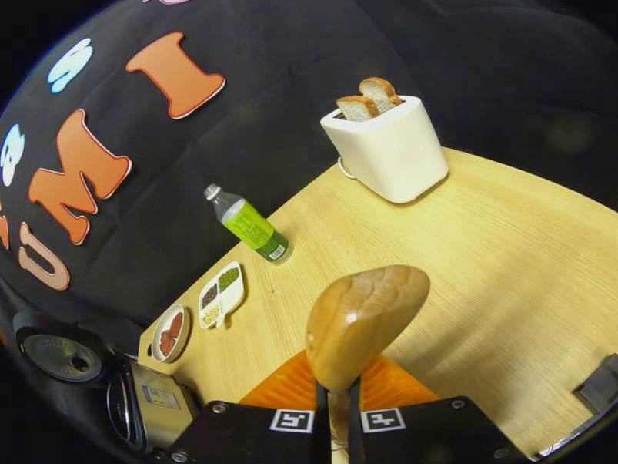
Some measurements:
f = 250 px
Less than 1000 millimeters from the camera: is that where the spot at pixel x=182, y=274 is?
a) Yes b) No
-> a) Yes
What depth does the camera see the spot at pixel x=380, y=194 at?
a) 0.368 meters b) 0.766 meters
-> a) 0.368 meters
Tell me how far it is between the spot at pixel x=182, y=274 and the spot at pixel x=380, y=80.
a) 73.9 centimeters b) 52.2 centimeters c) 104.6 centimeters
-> a) 73.9 centimeters
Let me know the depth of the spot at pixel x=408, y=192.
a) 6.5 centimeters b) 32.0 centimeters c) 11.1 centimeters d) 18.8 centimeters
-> b) 32.0 centimeters
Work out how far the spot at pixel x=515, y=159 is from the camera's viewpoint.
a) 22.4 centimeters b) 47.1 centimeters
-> b) 47.1 centimeters
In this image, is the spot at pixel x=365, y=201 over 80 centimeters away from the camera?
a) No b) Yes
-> a) No
